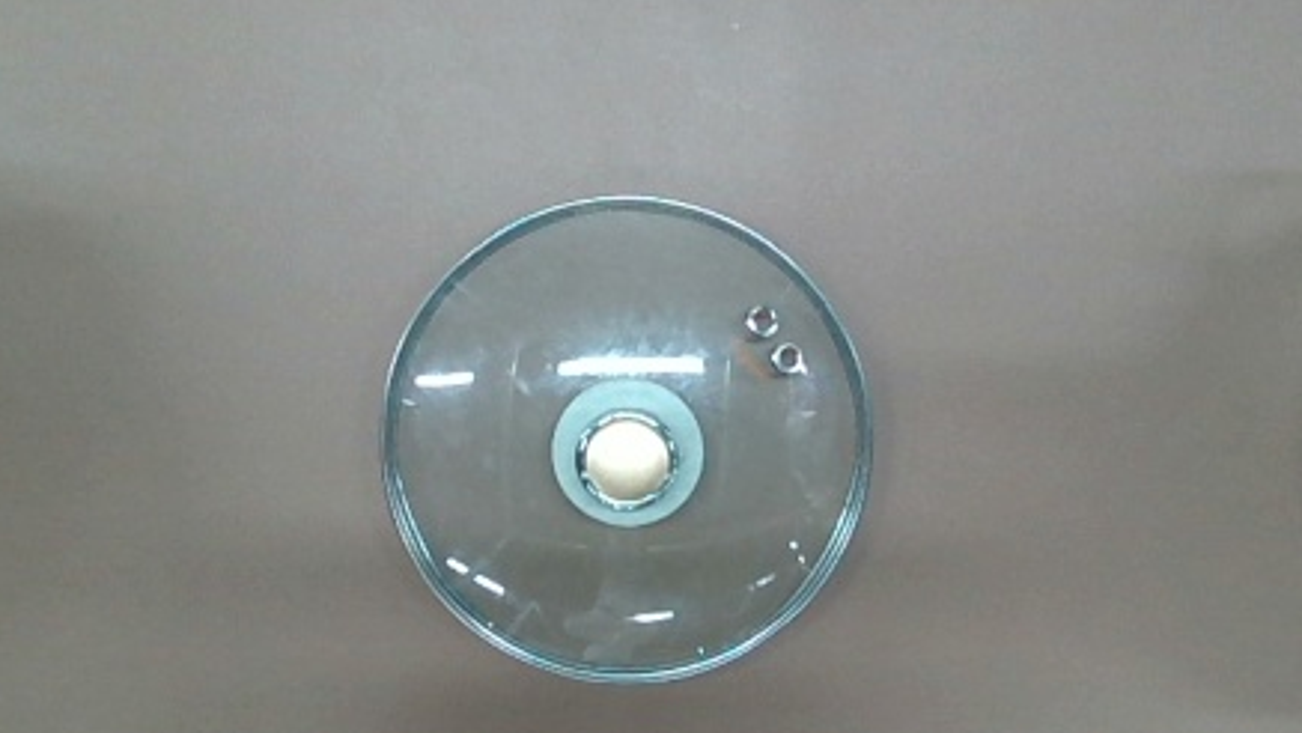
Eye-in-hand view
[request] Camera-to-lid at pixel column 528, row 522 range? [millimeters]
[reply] 575 mm
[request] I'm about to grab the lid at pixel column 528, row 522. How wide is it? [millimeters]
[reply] 240 mm
